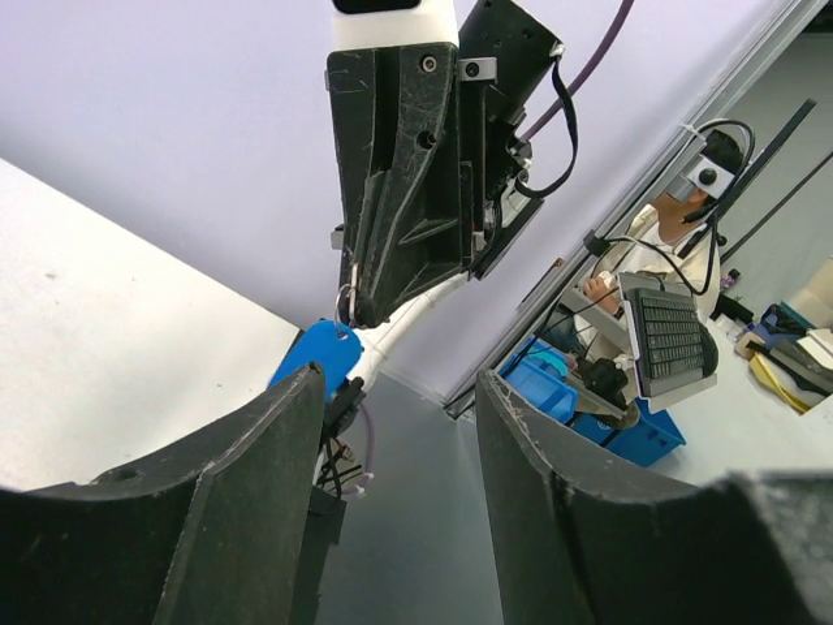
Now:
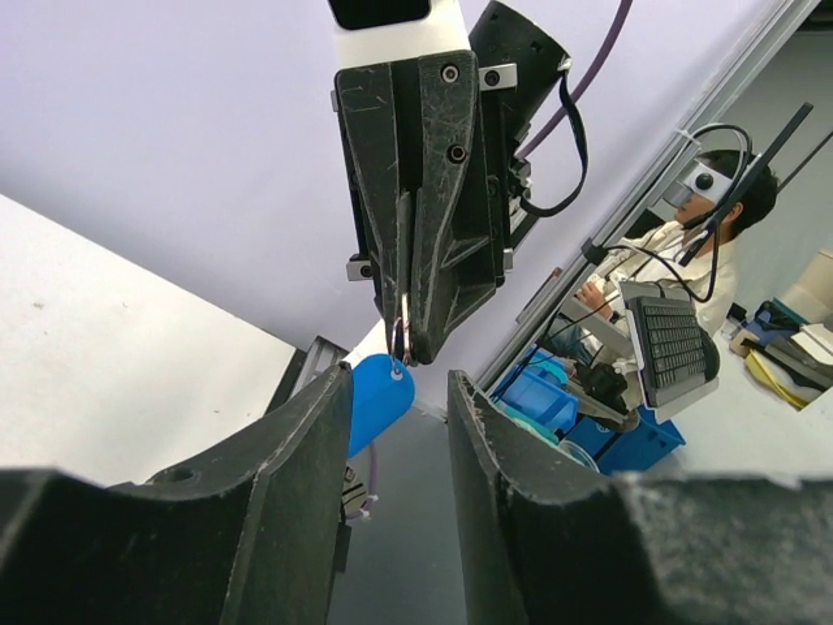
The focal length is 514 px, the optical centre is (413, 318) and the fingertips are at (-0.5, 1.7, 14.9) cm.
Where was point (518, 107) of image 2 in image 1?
[510, 92]
